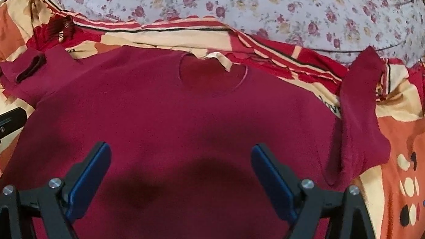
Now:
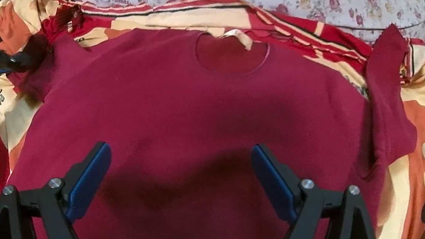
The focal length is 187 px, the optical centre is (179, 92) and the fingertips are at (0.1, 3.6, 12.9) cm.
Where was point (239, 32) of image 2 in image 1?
[220, 55]
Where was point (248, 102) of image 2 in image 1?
[225, 118]
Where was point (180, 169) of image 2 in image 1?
[168, 174]
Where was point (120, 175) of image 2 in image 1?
[112, 177]
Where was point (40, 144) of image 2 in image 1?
[32, 147]
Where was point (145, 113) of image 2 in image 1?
[132, 123]
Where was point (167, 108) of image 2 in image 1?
[153, 120]
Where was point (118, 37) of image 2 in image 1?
[108, 52]
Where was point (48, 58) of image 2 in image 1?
[39, 65]
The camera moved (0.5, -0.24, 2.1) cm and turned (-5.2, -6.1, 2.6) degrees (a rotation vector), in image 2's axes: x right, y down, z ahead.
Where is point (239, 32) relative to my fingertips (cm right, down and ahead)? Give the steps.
Same point in image 1: (220, 55)
Lens distortion: small
Without the rotation = (220, 55) rotated by (5.2, 6.1, -2.6) degrees = (240, 33)
Disparity in x = 240 - 239 = 1 px, too small to triangulate
Depth by eye ≈ 23.9 cm
Right of the camera ≈ 8.2 cm
Down from the camera ≈ -8.2 cm
Offset = (right, down, depth) - fingertips = (8.2, -8.2, 23.9) - (0.1, 3.6, 12.9) = (8.1, -11.8, 11.0) cm
Between the fingers? no
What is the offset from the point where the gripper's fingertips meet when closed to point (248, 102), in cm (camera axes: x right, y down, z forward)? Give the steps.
Same point in image 1: (225, 118)
Lens distortion: small
Without the rotation = (225, 118) rotated by (5.2, 6.1, -2.6) degrees = (247, 99)
Disparity in y = 99 - 102 = -3 px, too small to triangulate
Depth by eye ≈ 17.4 cm
Right of the camera ≈ 6.7 cm
Down from the camera ≈ 1.0 cm
Offset = (right, down, depth) - fingertips = (6.7, 1.0, 17.4) - (0.1, 3.6, 12.9) = (6.6, -2.6, 4.5) cm
Between the fingers? no
